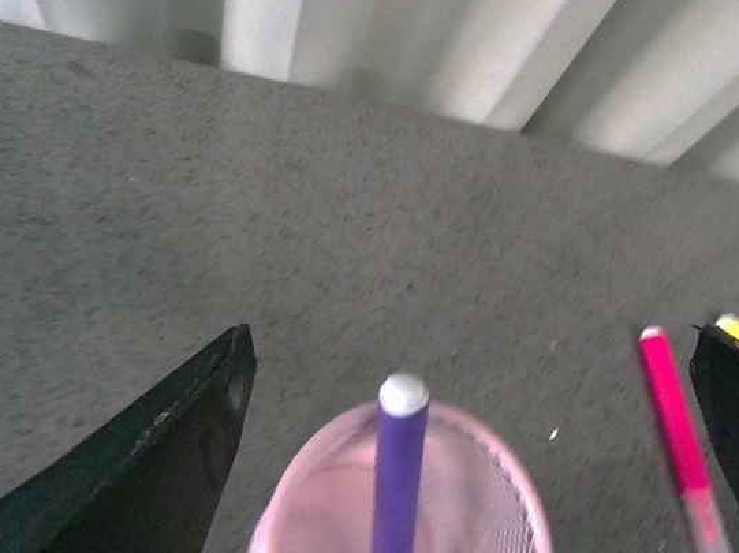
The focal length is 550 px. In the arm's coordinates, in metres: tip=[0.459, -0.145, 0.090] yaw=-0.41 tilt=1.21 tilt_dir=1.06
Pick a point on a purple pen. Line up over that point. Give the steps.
Purple pen: at (405, 396)
Going straight down, the gripper lands at: (375, 464)
Offset right in the image ≈ 0.004 m
Offset up in the image ≈ 0.015 m
Image right, in the arm's axes = (cos(yaw), sin(yaw)) = (cos(-0.41), sin(-0.41)) = (0.917, -0.399)
Image up, in the arm's axes = (-sin(yaw), cos(yaw)) = (0.399, 0.917)
Move = offset right × image right + offset up × image up = 0.004 × (0.917, -0.399) + 0.015 × (0.399, 0.917) = (0.010, 0.012) m
New position = tip + move = (0.459, -0.145) + (0.010, 0.012) = (0.469, -0.133) m
Distance to move = √(0.010² + 0.012²) = 0.016 m
Already lined up (within 0.02 m)? 0.016 < 0.02, so yes
